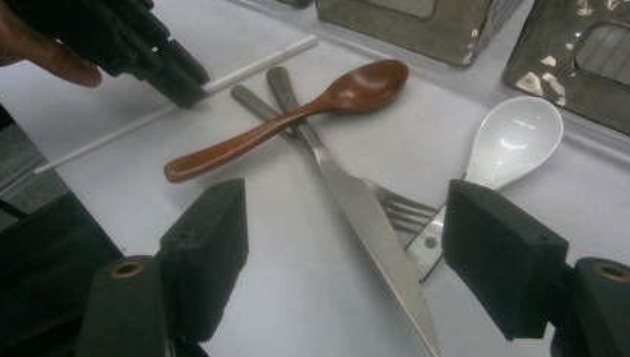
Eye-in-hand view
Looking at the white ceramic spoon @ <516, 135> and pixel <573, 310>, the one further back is the white ceramic spoon @ <516, 135>.
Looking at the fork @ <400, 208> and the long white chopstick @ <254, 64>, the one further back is the long white chopstick.
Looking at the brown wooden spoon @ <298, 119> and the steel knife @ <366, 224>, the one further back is the brown wooden spoon.
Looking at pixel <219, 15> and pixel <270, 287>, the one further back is pixel <219, 15>.
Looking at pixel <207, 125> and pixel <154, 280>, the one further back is pixel <207, 125>.
